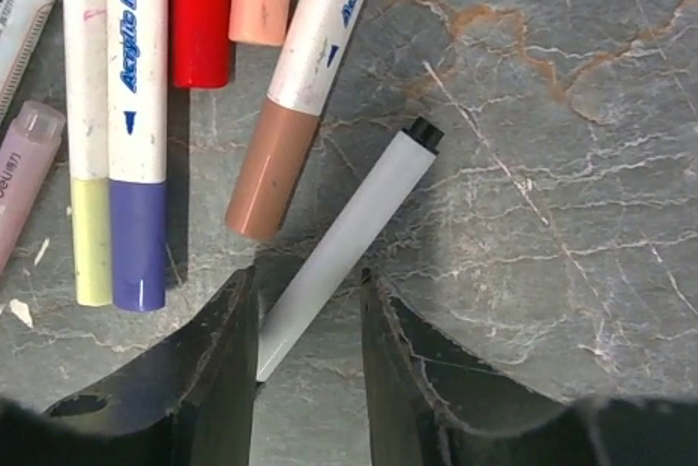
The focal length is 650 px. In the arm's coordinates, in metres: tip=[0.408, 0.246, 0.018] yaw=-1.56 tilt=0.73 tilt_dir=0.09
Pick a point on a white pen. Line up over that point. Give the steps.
White pen: pixel (410, 154)
Spot straight below the gripper: (309, 281)
Offset right in the image ≈ 0.021 m
Offset up in the image ≈ 0.030 m
Image right, in the arm's axes = (cos(yaw), sin(yaw)) = (cos(-1.56), sin(-1.56)) = (0.011, -1.000)
Image up, in the arm's axes = (-sin(yaw), cos(yaw)) = (1.000, 0.011)
Move = offset right × image right + offset up × image up = 0.021 × (0.011, -1.000) + 0.030 × (1.000, 0.011) = (0.030, -0.021) m
Goal = tip + move = (0.408, 0.246) + (0.030, -0.021) = (0.438, 0.225) m
Distance to move = √(0.030² + (-0.021)²) = 0.037 m
Already lined up (within 0.02 m)? 0.037 ≥ 0.02, so no
